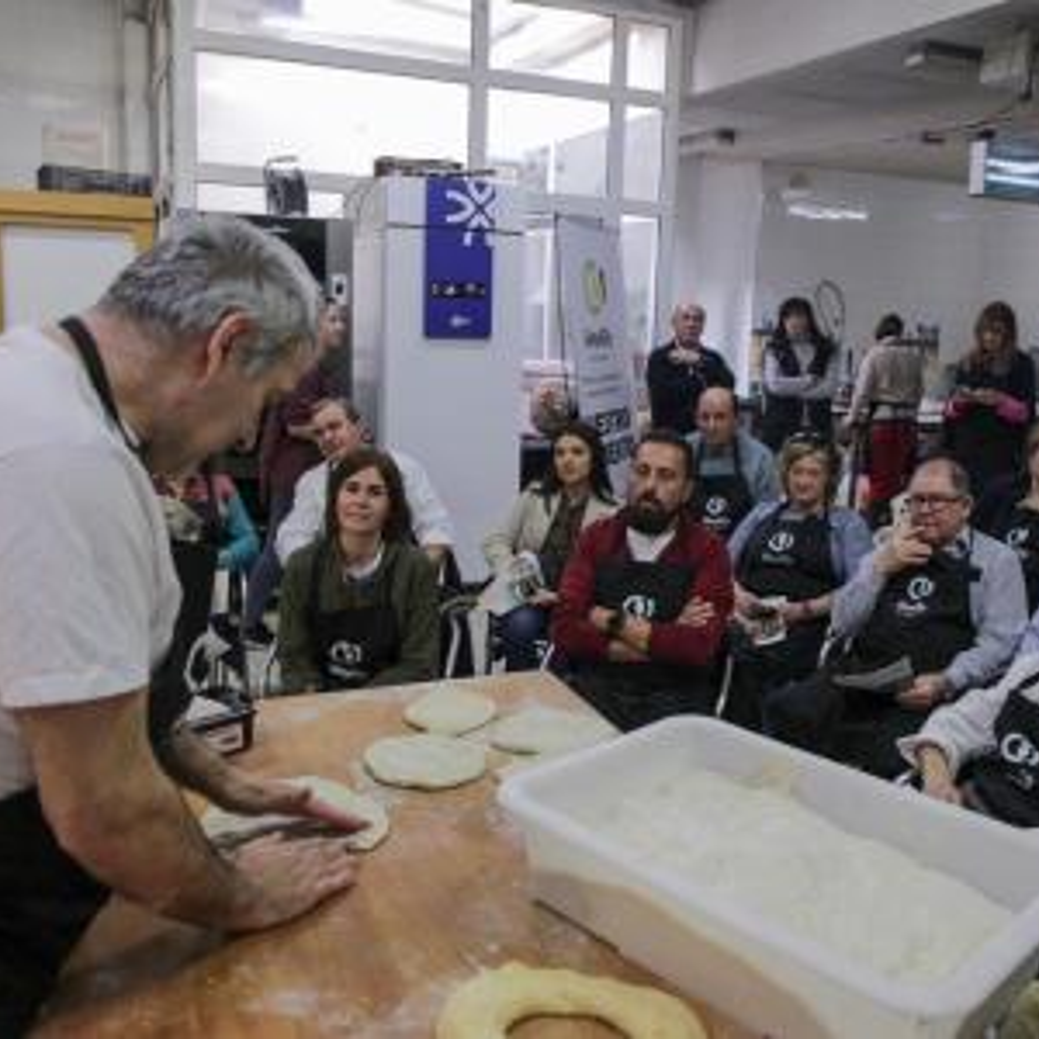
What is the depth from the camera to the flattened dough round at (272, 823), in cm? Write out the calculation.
Edge pixels: (201, 814), (389, 823)
Physical size parallel to the image plane ≈ 24.1 cm
Size in pixels = √((389 − 201)² + (823 − 814)²) = 188 px
Focal length ≈ 1110 px
Depth = focal length × physical size ÷ size in pixels = 1110 × 24.1 ÷ 188 = 142.3 cm
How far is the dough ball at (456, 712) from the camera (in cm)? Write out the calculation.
Edge pixels: (406, 703), (496, 715)
Physical size parallel to the image plane ≈ 15.6 cm
Size in pixels = √((496 − 406)² + (715 − 703)²) = 91 px
Depth = focal length × physical size ÷ size in pixels = 1110 × 15.6 ÷ 91 = 190.3 cm
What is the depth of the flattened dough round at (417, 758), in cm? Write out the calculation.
Edge pixels: (361, 756), (486, 767)
Physical size parallel to the image plane ≈ 18.9 cm
Size in pixels = √((486 − 361)² + (767 − 756)²) = 125 px
Depth = focal length × physical size ÷ size in pixels = 1110 × 18.9 ÷ 125 = 167.8 cm
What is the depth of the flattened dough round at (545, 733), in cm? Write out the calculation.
Edge pixels: (490, 732), (615, 732)
Physical size parallel to the image plane ≈ 20.6 cm
Size in pixels = 615 − 490 = 125 px
Depth = focal length × physical size ÷ size in pixels = 1110 × 20.6 ÷ 125 = 182.9 cm
